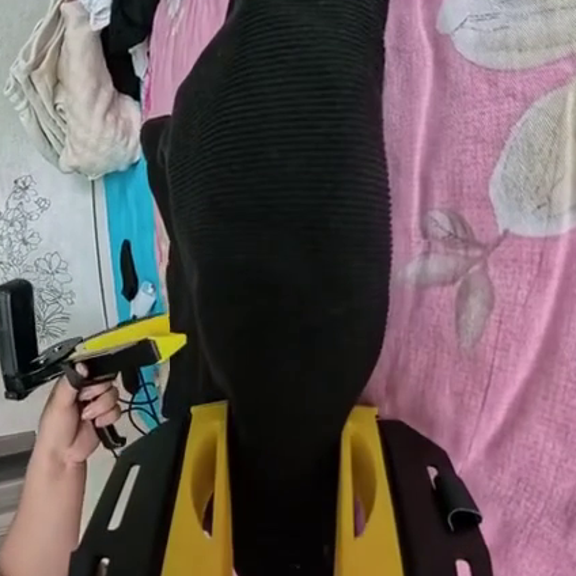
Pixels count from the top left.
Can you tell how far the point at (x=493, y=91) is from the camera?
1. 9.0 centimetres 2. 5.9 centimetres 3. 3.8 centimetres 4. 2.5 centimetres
1
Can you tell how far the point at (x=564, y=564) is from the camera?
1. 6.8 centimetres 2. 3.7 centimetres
1
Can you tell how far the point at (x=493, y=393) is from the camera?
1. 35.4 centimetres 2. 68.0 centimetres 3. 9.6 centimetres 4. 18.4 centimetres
3
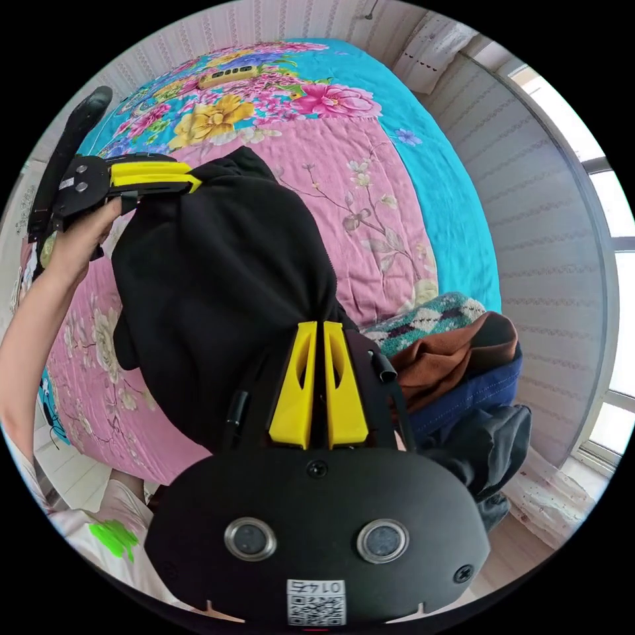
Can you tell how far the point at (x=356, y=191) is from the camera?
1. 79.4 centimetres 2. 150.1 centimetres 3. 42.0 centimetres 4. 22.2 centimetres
4
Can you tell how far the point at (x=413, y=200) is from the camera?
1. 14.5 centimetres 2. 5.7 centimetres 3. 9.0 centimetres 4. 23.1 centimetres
4
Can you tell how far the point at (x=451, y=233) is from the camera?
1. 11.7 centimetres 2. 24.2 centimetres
2
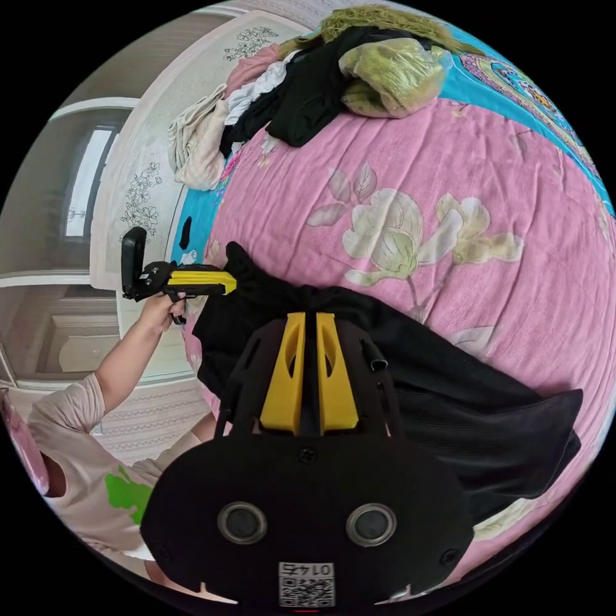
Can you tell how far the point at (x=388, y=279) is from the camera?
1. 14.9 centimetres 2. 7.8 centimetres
1
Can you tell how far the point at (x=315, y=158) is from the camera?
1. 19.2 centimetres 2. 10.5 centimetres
1
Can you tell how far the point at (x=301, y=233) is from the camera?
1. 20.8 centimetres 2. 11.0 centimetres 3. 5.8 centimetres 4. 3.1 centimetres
1
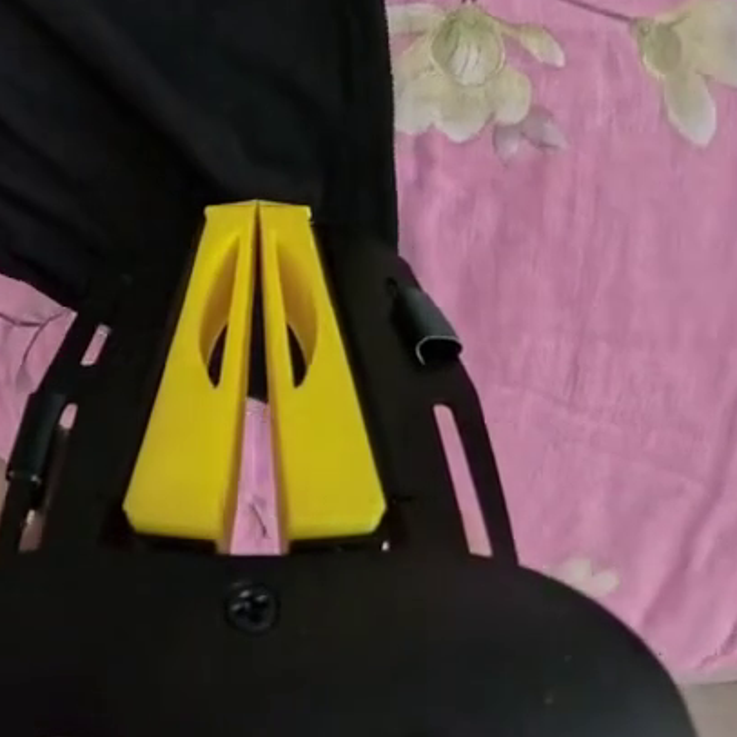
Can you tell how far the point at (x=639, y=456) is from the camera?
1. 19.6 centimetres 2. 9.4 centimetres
1
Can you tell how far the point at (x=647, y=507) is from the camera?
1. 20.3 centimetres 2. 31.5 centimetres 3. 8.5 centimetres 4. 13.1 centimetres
1
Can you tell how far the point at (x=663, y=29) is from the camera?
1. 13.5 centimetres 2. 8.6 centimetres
1
